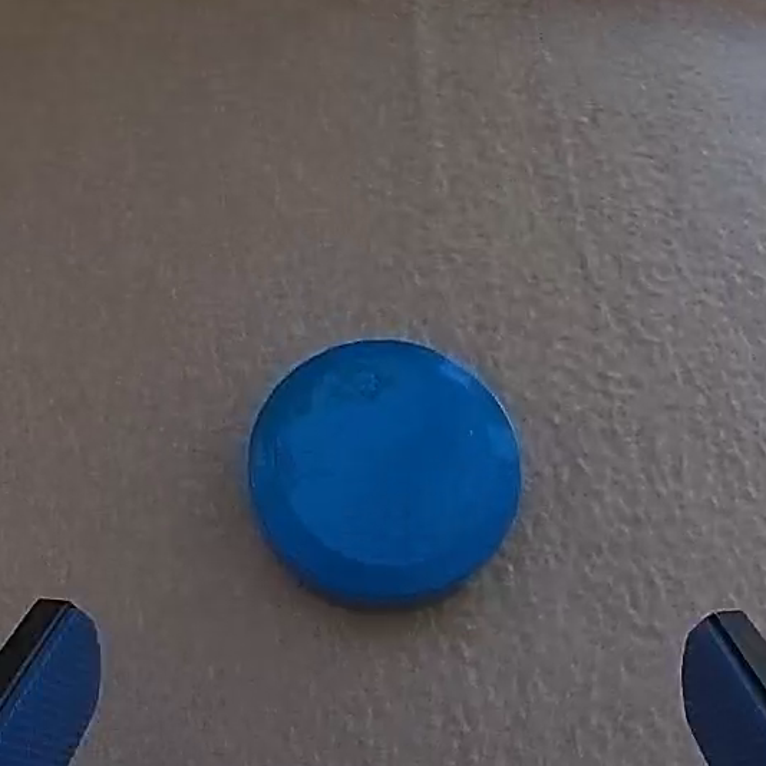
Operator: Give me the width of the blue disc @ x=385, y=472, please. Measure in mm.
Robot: 50 mm
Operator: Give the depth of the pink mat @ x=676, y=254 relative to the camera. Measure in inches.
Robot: 7.9 in
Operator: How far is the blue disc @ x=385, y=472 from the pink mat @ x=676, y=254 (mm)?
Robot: 94 mm
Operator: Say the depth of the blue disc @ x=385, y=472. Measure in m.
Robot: 0.156 m
